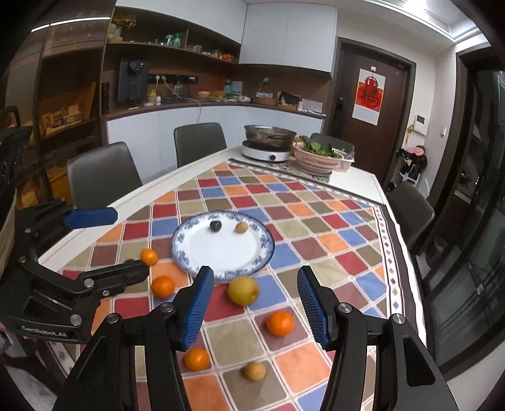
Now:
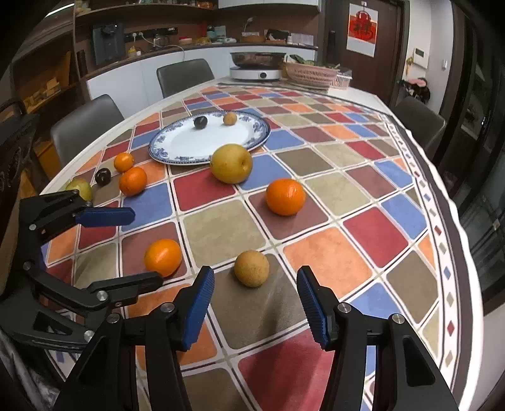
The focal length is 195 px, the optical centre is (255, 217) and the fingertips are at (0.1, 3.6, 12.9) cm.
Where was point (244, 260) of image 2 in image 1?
[250, 367]
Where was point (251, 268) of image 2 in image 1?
[255, 373]
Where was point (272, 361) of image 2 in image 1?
out of view
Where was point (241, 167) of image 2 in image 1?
[250, 296]
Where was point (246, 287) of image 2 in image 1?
[250, 380]
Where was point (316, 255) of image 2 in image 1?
[295, 361]
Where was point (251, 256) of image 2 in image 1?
[255, 366]
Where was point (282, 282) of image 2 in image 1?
[272, 377]
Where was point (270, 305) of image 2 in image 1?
[263, 390]
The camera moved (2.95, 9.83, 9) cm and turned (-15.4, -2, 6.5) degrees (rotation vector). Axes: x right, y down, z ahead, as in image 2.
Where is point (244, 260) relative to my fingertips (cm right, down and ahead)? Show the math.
In image 1: (250, 367)
Lens distortion: too large to triangulate
Depth by eye ~ 14.5 cm
Right of the camera = (x - centre x) * depth / focal length = (244 - 255) * 14.5 / 195 = -0.8 cm
Down from the camera = (y - centre y) * depth / focal length = (260 - 217) * 14.5 / 195 = 3.2 cm
Offset = (right, down, depth) - fingertips = (-0.8, 3.2, 14.5) - (0.1, 3.6, 12.9) = (-0.9, -0.4, 1.6) cm
If I closed now, would that point be between the fingertips? no
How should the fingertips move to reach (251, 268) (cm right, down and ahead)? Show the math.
In image 1: (255, 373)
Lens distortion: too large to triangulate
Depth by eye ~ 14.1 cm
Right of the camera = (x - centre x) * depth / focal length = (251 - 255) * 14.1 / 195 = -0.3 cm
Down from the camera = (y - centre y) * depth / focal length = (268 - 217) * 14.1 / 195 = 3.7 cm
Offset = (right, down, depth) - fingertips = (-0.3, 3.7, 14.1) - (0.1, 3.6, 12.9) = (-0.4, 0.1, 1.2) cm
If I closed now, would that point be between the fingertips? maybe
